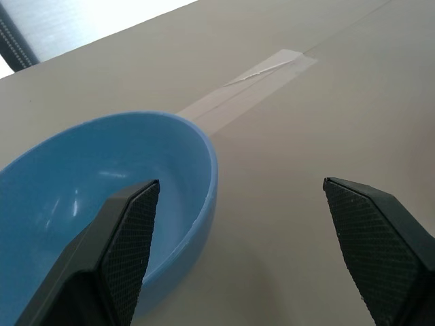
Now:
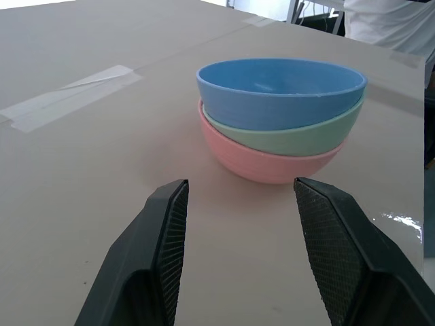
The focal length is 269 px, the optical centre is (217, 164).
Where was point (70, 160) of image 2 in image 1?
[260, 169]
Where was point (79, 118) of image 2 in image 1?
[257, 116]
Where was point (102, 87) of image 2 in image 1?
[272, 77]
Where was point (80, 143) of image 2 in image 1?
[267, 147]
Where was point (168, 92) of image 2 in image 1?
[358, 74]
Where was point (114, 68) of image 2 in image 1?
[280, 55]
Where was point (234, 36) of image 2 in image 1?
out of view
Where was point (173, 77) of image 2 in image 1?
[358, 55]
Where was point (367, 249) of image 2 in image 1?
on the gripper
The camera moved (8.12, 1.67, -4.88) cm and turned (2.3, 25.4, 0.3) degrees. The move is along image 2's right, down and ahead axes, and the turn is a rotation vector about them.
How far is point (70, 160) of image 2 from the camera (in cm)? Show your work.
In image 1: (260, 169)
Lens distortion: small
Corrected for the turn = (260, 169) rotated by (-2.3, -25.4, -0.3) degrees = (138, 180)
Parallax in x = 138 - 70 = 68 px
Pixels from centre = 138 - 217 = -79 px
Depth = (focal length * move right - pixels from centre * move ahead) / parallax = (269 * 8.12 - (-79) * (-4.88)) / 68 = (2184.28 - 385.52) / 68 = 1798.76 / 68 = 26.5 cm
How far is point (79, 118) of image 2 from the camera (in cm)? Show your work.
In image 1: (257, 116)
Lens distortion: small
Corrected for the turn = (257, 116) rotated by (-2.3, -25.4, -0.3) degrees = (135, 126)
Parallax in x = 135 - 79 = 56 px
Pixels from centre = 135 - 217 = -82 px
Depth = (focal length * move right - pixels from centre * move ahead) / parallax = (269 * 8.12 - (-82) * (-4.88)) / 56 = (2184.28 - 400.16) / 56 = 1784.12 / 56 = 31.9 cm
